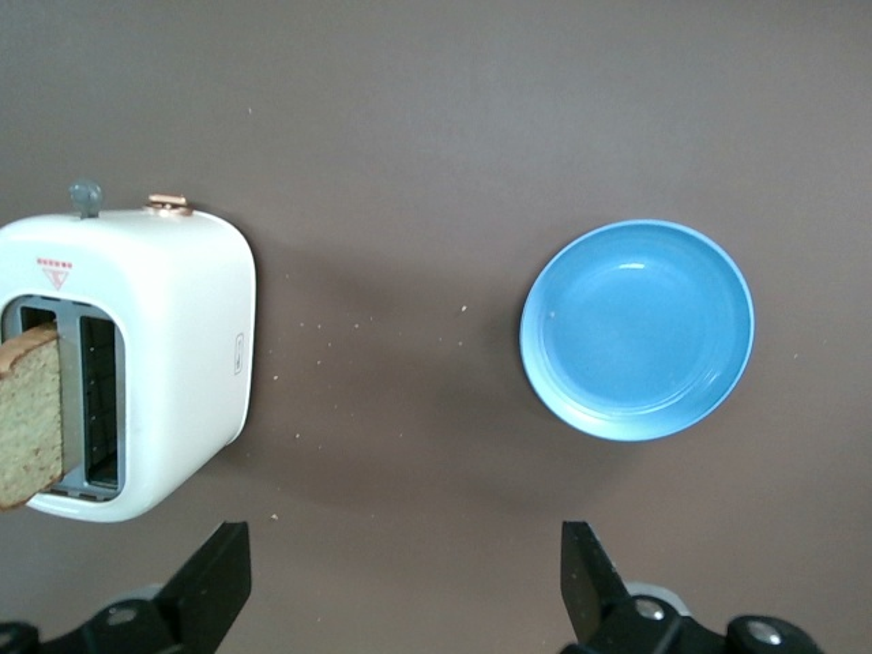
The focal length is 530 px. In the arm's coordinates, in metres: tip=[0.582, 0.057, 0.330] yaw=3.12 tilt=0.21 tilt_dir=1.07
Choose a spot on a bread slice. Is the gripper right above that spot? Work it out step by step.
Bread slice: at (32, 439)
Where the gripper would land: (464, 300)
Offset right in the picture ≈ -0.278 m
Offset up in the picture ≈ -0.053 m
Picture right, in the arm's axes = (cos(yaw), sin(yaw)) = (cos(3.12), sin(3.12)) = (-1.000, 0.022)
Picture up, in the arm's axes = (-sin(yaw), cos(yaw)) = (-0.022, -1.000)
Move = offset right × picture right + offset up × picture up = -0.278 × (-1.000, 0.022) + (-0.053) × (-0.022, -1.000) = (0.279, 0.047) m
New position = tip + move = (0.582, 0.057) + (0.279, 0.047) = (0.861, 0.104) m
Distance to move = √(0.279² + 0.047²) = 0.283 m
Lined up (within 0.02 m)? 0.283 ≥ 0.02, so no
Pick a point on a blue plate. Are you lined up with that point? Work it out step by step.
Blue plate: at (636, 320)
Where the gripper would land: (464, 300)
Offset right in the picture ≈ 0.155 m
Offset up in the picture ≈ -0.017 m
Picture right, in the arm's axes = (cos(yaw), sin(yaw)) = (cos(3.12), sin(3.12)) = (-1.000, 0.022)
Picture up, in the arm's axes = (-sin(yaw), cos(yaw)) = (-0.022, -1.000)
Move = offset right × picture right + offset up × picture up = 0.155 × (-1.000, 0.022) + (-0.017) × (-0.022, -1.000) = (-0.155, 0.020) m
New position = tip + move = (0.582, 0.057) + (-0.155, 0.020) = (0.427, 0.077) m
Distance to move = √((-0.155)² + 0.020²) = 0.156 m
Lined up (within 0.02 m)? 0.156 ≥ 0.02, so no
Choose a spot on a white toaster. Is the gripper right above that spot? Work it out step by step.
White toaster: at (146, 289)
Where the gripper would land: (464, 300)
Offset right in the picture ≈ -0.200 m
Offset up in the picture ≈ 0.043 m
Picture right, in the arm's axes = (cos(yaw), sin(yaw)) = (cos(3.12), sin(3.12)) = (-1.000, 0.022)
Picture up, in the arm's axes = (-sin(yaw), cos(yaw)) = (-0.022, -1.000)
Move = offset right × picture right + offset up × picture up = -0.200 × (-1.000, 0.022) + 0.043 × (-0.022, -1.000) = (0.199, -0.047) m
New position = tip + move = (0.582, 0.057) + (0.199, -0.047) = (0.781, 0.010) m
Distance to move = √(0.199² + (-0.047)²) = 0.204 m
Lined up (within 0.02 m)? 0.204 ≥ 0.02, so no
